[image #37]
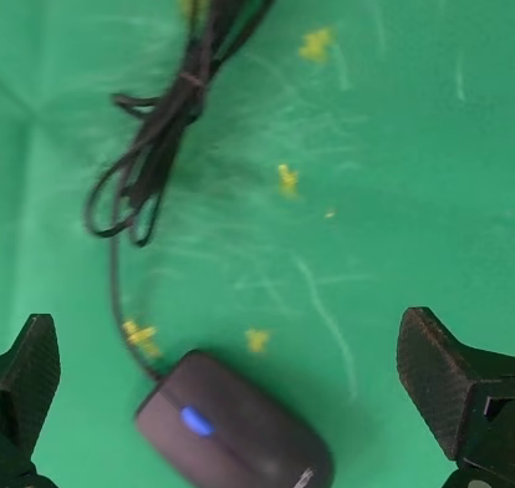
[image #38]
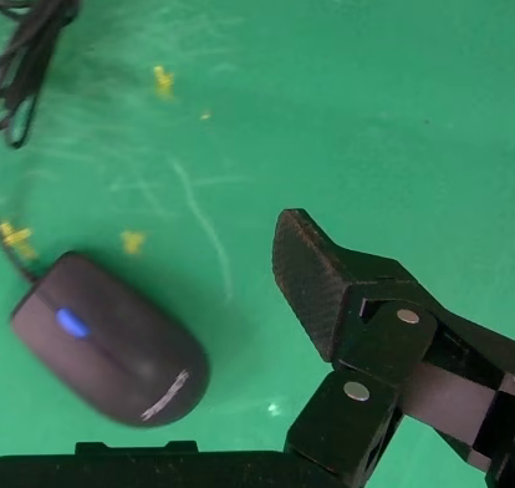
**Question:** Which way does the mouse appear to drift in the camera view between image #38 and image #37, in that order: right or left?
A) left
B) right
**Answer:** B

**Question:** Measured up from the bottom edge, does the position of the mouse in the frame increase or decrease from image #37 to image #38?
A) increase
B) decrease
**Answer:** A

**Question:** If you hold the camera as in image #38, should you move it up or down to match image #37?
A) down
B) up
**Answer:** B

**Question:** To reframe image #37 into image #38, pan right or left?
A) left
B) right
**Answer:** B

